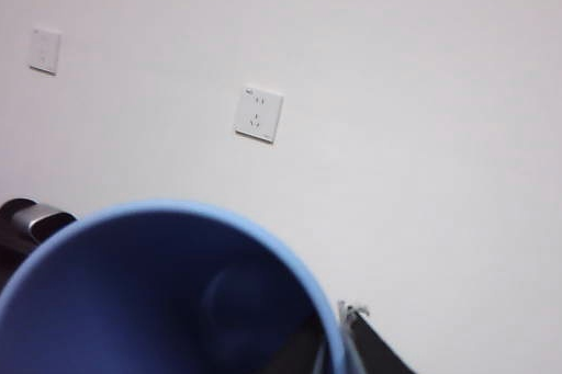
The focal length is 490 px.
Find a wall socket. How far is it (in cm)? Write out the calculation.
Pixel: (258, 113)
Opposite edges: (252, 137), (264, 90)
Size in pixels = √((264 − 252)² + (137 − 90)²) = 49 px
Physical size ≈ 8.9 cm
Distance from the camera = focal length × physical size / size in pixels = 490 × 8.9 / 49 = 89.0 cm
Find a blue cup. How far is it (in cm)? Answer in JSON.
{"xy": [144, 326], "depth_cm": 17.3}
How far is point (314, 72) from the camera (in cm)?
89.5
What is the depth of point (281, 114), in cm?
91.5
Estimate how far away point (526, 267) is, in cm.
85.0
